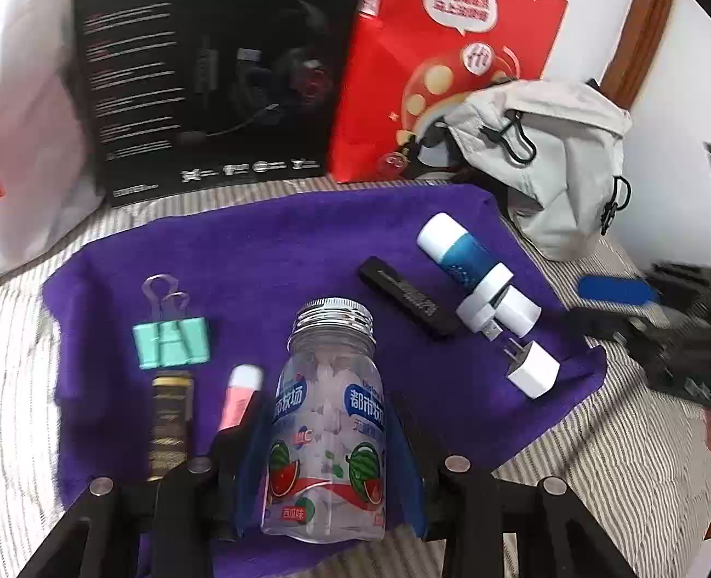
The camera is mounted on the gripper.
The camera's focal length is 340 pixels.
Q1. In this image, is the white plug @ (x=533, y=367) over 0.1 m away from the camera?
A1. yes

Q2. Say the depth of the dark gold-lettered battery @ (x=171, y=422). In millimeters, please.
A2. roughly 145 mm

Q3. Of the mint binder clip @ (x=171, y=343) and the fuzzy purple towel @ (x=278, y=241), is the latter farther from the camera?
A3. yes

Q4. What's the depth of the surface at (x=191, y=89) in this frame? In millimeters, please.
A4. roughly 197 mm

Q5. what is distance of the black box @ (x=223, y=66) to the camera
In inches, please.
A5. roughly 7.7 in

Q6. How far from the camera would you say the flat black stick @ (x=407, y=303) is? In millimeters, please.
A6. roughly 225 mm

